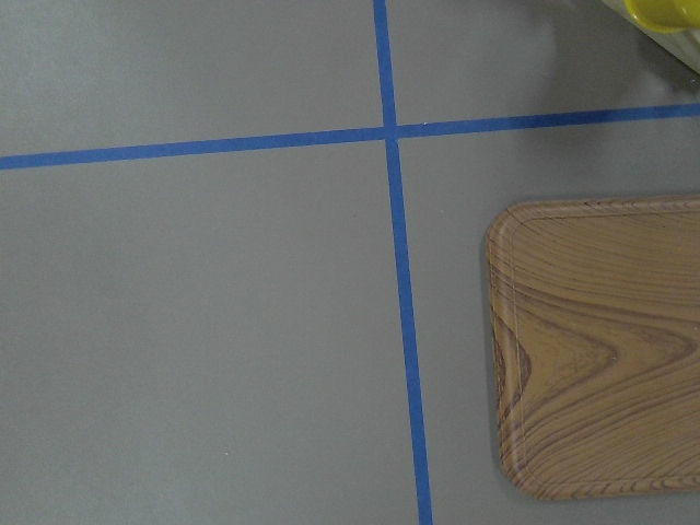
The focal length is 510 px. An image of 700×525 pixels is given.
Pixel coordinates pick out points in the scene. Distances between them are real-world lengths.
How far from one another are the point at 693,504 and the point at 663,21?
35.0 centimetres

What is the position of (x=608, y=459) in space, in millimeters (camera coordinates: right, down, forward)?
(185, 140, 362)

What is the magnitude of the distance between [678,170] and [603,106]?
0.248 ft

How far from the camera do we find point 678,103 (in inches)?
15.45

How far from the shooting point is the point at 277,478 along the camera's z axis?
37.7cm

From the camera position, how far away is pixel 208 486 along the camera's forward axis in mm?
376

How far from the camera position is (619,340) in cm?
36.6

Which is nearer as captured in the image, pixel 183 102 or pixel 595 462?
pixel 595 462

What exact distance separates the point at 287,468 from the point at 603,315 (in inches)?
10.13

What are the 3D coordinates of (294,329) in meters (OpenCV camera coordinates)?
(-0.042, 0.049, 0.382)

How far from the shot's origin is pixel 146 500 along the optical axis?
1.232 ft

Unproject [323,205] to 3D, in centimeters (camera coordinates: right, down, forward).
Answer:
(-2.0, -4.5, 38.6)

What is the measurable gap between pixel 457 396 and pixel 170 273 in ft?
0.771

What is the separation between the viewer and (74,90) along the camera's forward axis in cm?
38.9

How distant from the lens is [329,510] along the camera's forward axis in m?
0.376

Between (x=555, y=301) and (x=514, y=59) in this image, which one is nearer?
(x=555, y=301)

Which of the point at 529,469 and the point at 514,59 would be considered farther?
the point at 514,59

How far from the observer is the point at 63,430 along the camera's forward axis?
0.377 m

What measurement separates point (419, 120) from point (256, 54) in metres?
0.136

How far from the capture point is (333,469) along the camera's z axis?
378mm

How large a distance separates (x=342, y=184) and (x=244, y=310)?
0.121 meters
